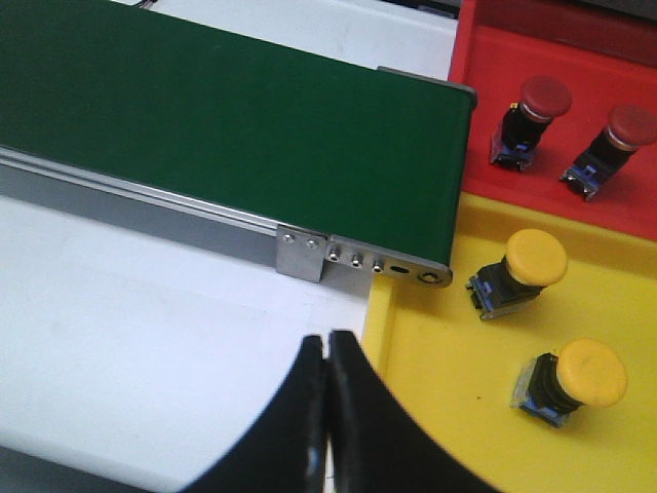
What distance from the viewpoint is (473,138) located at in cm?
44.6

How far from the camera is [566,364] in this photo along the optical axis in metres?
0.280

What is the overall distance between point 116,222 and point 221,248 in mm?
81

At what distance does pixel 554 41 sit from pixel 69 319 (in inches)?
19.94

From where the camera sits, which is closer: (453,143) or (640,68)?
(453,143)

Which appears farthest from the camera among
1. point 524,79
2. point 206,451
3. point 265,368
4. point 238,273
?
point 524,79

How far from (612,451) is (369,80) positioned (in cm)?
29.9

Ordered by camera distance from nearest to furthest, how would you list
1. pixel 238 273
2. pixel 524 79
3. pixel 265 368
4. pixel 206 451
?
pixel 206 451
pixel 265 368
pixel 238 273
pixel 524 79

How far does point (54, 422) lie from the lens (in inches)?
12.17

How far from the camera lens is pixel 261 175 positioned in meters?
0.328

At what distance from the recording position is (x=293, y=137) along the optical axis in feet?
1.129

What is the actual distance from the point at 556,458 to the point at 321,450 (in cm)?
30.7

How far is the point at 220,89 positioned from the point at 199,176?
0.074 meters

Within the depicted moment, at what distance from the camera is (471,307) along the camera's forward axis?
0.369 meters

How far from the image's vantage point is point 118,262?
1.194 ft

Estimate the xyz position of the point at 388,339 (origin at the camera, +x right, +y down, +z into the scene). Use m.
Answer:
(0.043, 0.070, 0.341)

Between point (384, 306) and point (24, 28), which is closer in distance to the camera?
point (384, 306)

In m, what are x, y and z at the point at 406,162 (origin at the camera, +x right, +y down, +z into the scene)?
(0.055, -0.049, 0.342)

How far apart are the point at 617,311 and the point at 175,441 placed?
0.322 m

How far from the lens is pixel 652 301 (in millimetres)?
384

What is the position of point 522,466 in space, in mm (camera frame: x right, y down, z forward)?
(123, 144, 318)

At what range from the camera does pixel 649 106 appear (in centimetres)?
48.6
